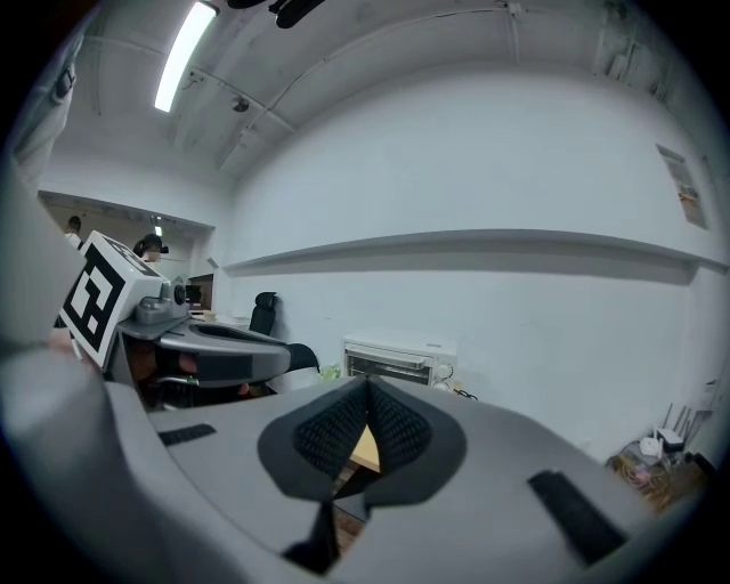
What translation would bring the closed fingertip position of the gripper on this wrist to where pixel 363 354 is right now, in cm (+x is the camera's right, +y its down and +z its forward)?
(-1.1, 17.4, 49.3)

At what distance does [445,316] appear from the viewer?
34.49 inches

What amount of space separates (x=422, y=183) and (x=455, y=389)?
107.9 cm

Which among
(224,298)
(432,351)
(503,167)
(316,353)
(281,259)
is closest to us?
(432,351)

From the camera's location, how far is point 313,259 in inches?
55.05

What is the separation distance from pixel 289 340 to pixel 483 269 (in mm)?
1632

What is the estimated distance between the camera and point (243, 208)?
2.08 meters

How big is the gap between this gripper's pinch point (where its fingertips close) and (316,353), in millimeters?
1362

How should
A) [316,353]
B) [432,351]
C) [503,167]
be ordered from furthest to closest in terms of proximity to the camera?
[316,353] > [503,167] > [432,351]

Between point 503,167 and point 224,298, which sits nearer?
point 503,167

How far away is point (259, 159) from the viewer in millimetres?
2080

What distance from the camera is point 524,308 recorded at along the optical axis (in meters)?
0.68

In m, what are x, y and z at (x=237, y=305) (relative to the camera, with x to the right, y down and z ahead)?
(-1.940, 0.207, 2.208)

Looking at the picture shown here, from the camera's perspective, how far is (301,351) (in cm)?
122.5

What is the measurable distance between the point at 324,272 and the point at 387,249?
54.0cm

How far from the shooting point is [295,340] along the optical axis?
146.5 centimetres

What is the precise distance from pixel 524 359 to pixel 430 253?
0.76 meters

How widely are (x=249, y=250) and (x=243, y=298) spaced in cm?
75.0

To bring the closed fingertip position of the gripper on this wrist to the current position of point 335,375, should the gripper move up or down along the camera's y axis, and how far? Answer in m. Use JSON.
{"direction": "down", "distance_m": 0.339}

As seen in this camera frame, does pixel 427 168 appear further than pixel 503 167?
Yes

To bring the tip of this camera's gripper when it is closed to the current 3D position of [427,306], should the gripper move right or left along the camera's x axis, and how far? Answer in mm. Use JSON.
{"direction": "right", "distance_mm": 334}

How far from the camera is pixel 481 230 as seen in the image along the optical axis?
0.69 metres

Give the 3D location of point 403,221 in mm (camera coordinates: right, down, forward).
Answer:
(183, -364, 859)

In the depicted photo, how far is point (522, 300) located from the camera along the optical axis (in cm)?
68.5

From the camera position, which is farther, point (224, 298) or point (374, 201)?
point (224, 298)

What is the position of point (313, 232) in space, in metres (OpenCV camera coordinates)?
(-0.407, -0.436, 1.203)

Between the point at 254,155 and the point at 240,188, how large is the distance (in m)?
0.65
